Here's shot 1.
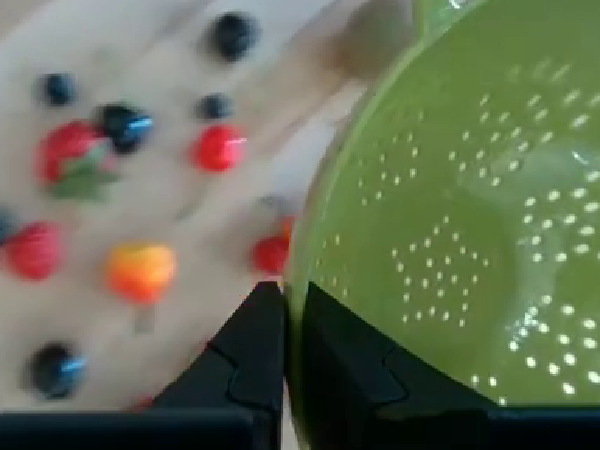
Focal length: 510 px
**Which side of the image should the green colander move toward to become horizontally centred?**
Left

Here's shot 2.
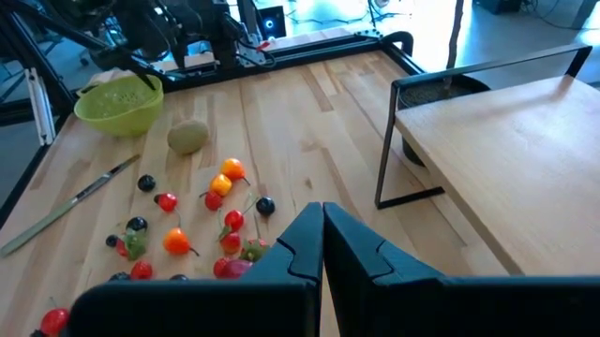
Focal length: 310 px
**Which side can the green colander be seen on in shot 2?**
Left

